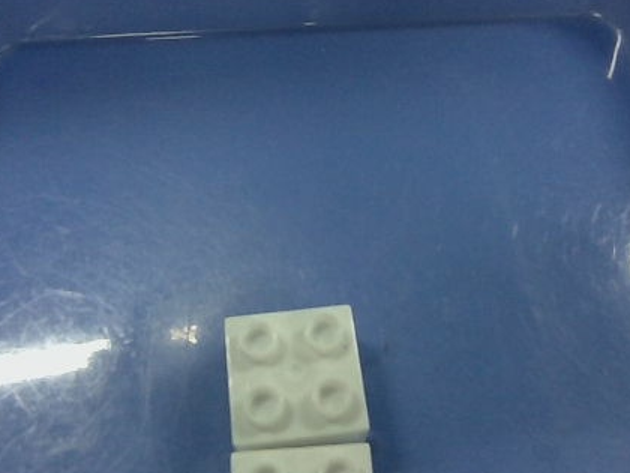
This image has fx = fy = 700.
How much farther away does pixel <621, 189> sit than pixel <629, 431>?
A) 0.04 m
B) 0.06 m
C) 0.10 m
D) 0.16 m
A

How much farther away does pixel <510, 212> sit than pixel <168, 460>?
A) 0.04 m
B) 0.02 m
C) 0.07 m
A

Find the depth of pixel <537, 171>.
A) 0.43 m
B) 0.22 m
B

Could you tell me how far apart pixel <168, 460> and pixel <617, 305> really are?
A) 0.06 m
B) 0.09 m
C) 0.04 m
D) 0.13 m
D

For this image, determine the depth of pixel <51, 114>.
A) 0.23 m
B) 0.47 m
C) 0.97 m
A

